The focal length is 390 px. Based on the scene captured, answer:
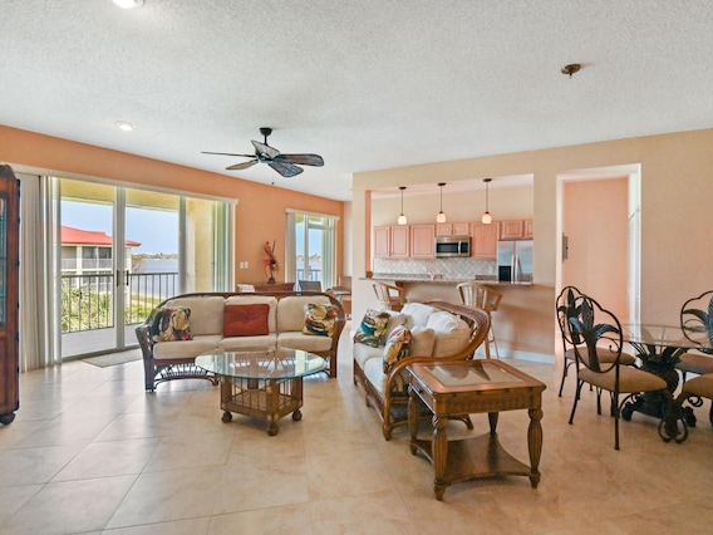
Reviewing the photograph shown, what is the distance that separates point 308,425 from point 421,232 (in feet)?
18.4

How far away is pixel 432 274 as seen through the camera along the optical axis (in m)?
8.08

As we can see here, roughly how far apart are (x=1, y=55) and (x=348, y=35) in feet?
8.14

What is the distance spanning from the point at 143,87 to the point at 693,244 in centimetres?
562

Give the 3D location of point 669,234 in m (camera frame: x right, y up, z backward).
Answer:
(3.48, 0.37, -4.14)

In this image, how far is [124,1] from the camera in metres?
2.20

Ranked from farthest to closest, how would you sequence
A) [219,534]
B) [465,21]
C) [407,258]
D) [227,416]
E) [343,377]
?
1. [407,258]
2. [343,377]
3. [227,416]
4. [465,21]
5. [219,534]

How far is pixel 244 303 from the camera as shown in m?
4.59

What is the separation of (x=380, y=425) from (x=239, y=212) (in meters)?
5.15

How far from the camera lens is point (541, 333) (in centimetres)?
489

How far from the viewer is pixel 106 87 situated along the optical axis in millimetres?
3360

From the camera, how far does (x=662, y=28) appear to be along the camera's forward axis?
2.28 meters

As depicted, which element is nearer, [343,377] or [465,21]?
[465,21]

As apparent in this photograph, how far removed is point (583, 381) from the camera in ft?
9.85

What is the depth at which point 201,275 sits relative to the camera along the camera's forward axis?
663 cm

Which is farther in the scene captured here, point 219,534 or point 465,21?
point 465,21

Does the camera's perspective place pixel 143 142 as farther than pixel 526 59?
Yes

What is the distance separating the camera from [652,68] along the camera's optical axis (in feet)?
9.05

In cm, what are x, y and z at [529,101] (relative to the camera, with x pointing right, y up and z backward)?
(154, 148, -339)

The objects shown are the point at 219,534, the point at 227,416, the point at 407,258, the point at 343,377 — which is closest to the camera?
the point at 219,534

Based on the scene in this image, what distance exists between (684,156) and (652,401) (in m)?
2.76

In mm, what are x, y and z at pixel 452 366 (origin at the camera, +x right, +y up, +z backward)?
(631, -644, -2506)

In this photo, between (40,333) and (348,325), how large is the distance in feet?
15.2
